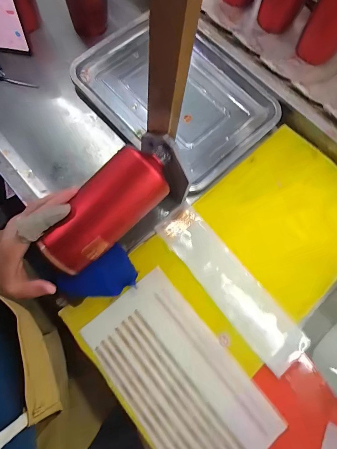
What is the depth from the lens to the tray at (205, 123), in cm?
49.8
